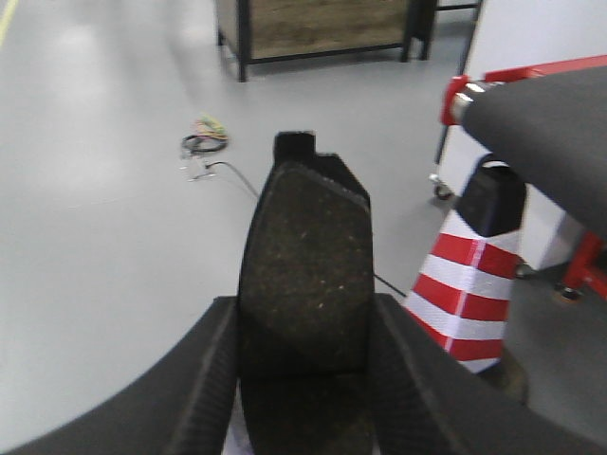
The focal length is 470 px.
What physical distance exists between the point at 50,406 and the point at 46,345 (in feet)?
0.631

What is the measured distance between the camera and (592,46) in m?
1.108

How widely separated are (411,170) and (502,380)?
104.6 cm

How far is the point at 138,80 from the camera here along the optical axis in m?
2.675

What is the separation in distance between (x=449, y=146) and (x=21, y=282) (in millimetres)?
1504

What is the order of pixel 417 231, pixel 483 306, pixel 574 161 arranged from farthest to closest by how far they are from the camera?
pixel 417 231, pixel 483 306, pixel 574 161

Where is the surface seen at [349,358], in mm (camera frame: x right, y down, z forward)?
(13, 40, 127)

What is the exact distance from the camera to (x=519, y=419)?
73mm

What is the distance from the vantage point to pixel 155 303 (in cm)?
141.9

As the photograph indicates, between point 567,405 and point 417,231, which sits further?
point 417,231

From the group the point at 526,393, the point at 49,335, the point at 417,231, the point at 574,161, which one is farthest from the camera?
the point at 417,231

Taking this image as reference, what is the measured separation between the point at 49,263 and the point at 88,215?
0.254 meters

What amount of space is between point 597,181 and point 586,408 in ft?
2.805

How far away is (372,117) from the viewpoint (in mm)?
2430

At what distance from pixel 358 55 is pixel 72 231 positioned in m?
2.165

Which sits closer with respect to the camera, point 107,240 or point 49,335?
point 49,335

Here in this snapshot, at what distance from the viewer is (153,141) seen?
2158mm

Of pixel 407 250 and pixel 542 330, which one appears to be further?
pixel 407 250

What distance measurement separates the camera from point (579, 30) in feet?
3.712

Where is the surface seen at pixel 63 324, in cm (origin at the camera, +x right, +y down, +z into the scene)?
(-68.4, 31.9, 134.9)

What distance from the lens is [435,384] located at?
0.269ft

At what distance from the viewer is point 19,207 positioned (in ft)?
5.748

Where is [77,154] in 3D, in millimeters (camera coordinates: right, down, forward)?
(-976, -252, 2041)
